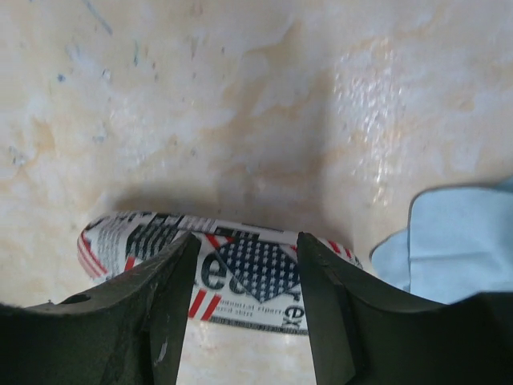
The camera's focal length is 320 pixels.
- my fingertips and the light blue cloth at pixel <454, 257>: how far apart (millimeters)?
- It measures 112 mm.
